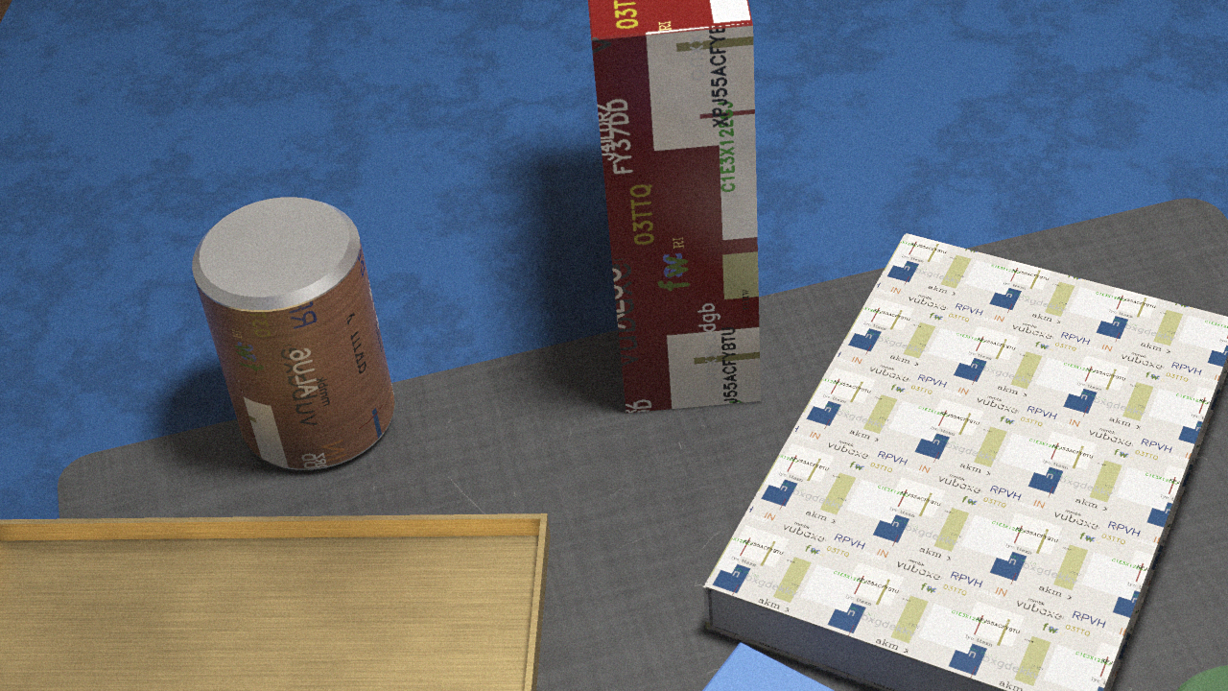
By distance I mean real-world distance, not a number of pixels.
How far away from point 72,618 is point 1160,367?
49.5cm

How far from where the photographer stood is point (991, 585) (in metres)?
0.760

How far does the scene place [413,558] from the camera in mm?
825

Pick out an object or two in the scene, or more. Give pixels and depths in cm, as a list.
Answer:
- box (680, 197): 79.2 cm

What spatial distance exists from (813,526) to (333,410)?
8.78 inches

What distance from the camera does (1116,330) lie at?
2.819ft

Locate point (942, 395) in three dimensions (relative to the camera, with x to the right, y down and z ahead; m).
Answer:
(0.147, 0.023, 0.837)

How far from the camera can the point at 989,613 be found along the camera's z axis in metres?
0.750

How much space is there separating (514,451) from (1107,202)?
0.341 metres

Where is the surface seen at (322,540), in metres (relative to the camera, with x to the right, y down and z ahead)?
(-0.130, 0.087, 0.836)

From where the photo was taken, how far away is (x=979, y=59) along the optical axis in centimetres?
106.4

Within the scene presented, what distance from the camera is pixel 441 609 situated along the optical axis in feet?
2.637

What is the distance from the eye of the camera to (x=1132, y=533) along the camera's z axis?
77.4cm

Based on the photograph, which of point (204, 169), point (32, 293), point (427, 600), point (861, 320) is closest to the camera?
point (427, 600)

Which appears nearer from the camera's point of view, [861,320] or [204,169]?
[861,320]

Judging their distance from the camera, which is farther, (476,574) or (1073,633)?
(476,574)

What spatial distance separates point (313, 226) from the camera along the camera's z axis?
82.6cm

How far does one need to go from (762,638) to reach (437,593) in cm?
14.2
